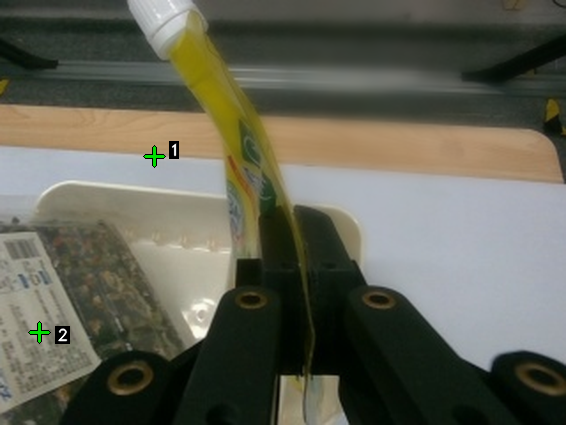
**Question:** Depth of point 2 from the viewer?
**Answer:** 7.5 inches

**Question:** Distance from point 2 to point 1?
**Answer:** 8.8 inches

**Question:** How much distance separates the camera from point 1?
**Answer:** 15.1 inches

